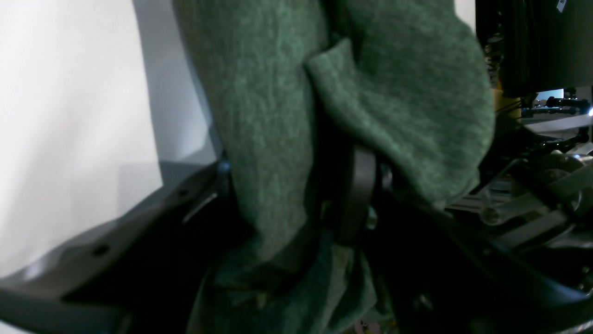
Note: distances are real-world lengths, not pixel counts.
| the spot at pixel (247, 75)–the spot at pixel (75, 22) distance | 1.9 inches |
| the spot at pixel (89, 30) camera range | 2.8 inches |
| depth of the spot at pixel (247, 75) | 2.9 inches |
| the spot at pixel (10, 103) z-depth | 2.4 inches |
